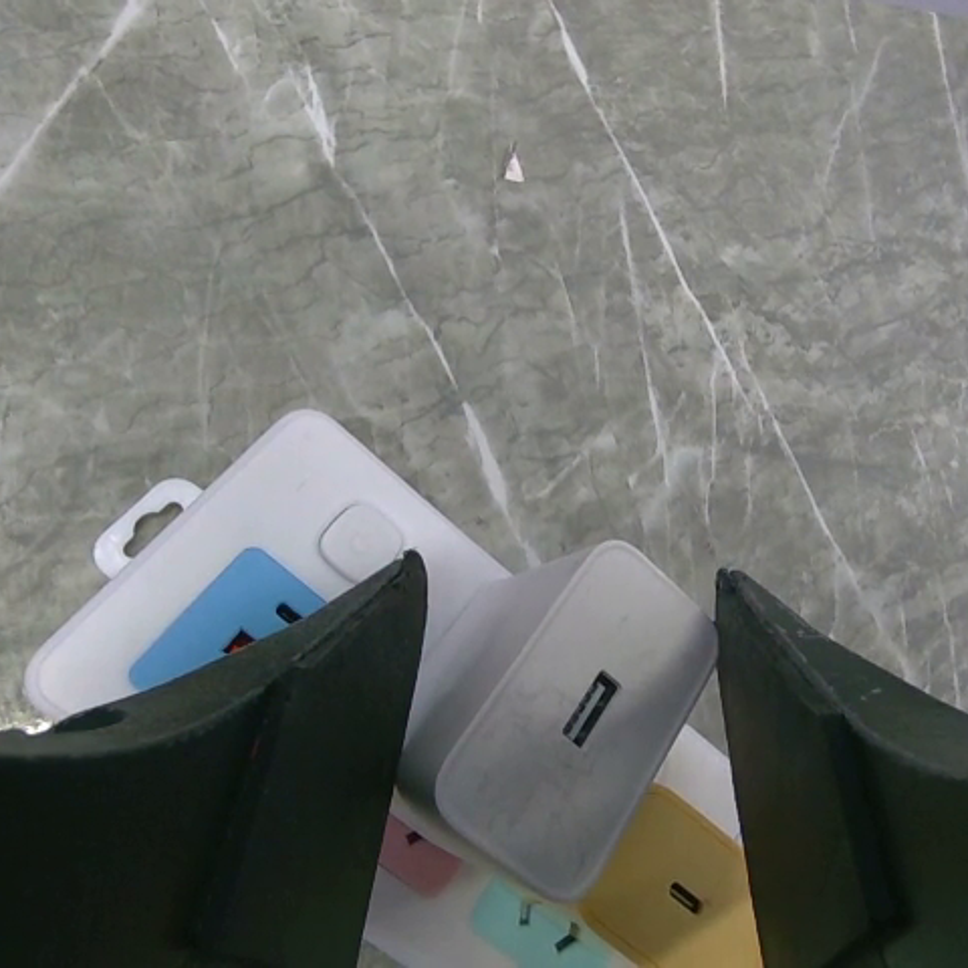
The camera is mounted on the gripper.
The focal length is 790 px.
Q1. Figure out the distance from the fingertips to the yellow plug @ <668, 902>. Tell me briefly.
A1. The straight-line distance between the gripper tips and the yellow plug @ <668, 902> is 6.3 cm.

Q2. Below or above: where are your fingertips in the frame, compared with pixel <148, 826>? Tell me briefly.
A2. In the frame, the fingertips are above pixel <148, 826>.

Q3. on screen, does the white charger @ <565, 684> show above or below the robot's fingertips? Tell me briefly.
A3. In the picture, the white charger @ <565, 684> is below the robot's fingertips.

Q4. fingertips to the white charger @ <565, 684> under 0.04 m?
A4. Yes

